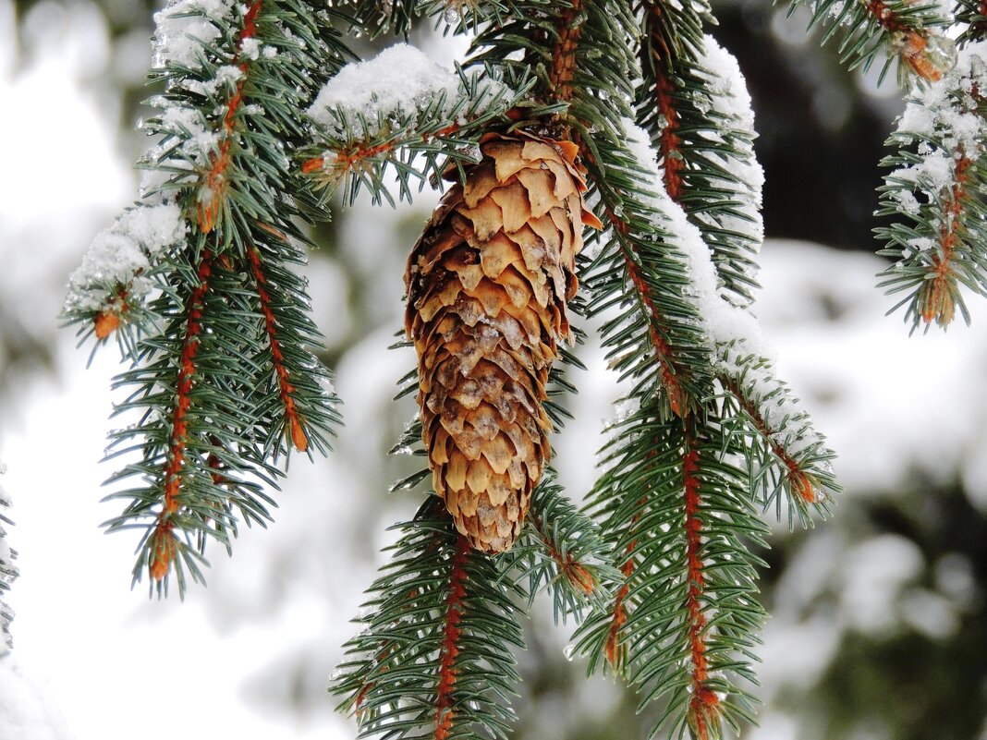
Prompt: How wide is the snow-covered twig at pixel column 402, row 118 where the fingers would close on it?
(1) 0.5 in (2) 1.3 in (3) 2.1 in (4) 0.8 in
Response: (2)

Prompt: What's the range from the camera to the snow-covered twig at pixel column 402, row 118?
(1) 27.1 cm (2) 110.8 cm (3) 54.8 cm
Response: (1)

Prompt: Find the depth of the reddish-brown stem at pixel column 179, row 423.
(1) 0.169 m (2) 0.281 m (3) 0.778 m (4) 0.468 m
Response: (2)

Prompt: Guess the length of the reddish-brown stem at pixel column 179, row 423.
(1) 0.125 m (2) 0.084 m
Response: (2)

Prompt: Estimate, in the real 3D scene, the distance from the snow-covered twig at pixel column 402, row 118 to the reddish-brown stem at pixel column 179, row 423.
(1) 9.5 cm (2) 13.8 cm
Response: (1)

